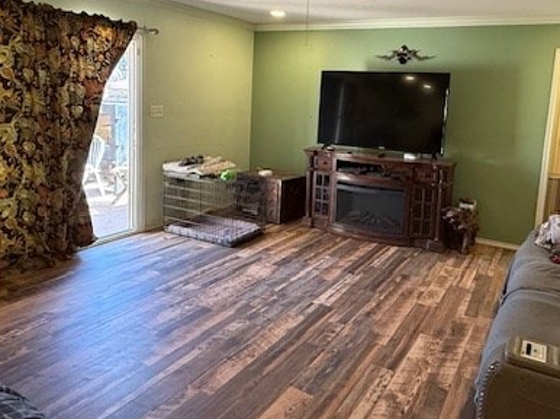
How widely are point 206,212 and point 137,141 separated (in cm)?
114

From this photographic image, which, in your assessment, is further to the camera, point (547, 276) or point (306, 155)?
point (306, 155)

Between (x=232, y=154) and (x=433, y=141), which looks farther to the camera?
(x=232, y=154)

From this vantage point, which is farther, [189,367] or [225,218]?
[225,218]

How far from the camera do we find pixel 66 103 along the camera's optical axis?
3730 mm

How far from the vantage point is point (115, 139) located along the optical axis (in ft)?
14.8

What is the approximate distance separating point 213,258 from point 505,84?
3304 millimetres

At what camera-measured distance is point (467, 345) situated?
269 centimetres

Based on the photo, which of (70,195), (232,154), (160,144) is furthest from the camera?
(232,154)

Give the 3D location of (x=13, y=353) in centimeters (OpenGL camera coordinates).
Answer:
(-141, -75, -270)

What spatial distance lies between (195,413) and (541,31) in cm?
426

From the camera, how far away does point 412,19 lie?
437 cm

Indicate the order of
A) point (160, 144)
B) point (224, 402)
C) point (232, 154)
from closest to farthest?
point (224, 402) < point (160, 144) < point (232, 154)

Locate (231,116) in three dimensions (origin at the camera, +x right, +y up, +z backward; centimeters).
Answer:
(-59, 118, -556)

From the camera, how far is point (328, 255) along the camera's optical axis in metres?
4.22

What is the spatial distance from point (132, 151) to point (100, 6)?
136 cm

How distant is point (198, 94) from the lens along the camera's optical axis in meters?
5.00

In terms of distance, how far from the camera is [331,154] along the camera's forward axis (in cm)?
480

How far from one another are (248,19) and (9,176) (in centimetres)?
309

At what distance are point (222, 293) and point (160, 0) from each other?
115 inches

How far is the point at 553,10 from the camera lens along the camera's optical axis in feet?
11.6

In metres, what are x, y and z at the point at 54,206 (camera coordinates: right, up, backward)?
(-1.81, 0.05, -3.88)

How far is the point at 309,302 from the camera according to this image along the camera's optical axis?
329 cm
